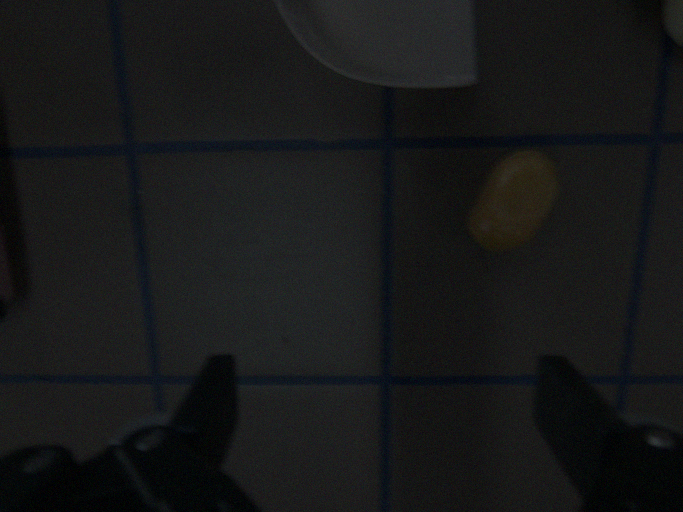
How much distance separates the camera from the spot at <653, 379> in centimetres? 48.6 centimetres.
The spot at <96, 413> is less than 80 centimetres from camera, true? Yes.
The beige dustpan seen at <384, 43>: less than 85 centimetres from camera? Yes.
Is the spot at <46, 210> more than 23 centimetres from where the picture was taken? Yes.
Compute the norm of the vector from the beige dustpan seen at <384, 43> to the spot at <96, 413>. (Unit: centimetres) 45.1 centimetres.
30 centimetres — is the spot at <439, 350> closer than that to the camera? No.
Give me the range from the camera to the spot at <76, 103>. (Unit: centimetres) 44.9 centimetres.
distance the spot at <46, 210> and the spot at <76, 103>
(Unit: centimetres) 10.4 centimetres.
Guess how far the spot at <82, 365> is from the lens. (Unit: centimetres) 48.8 centimetres.
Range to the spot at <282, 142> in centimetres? 45.4 centimetres.
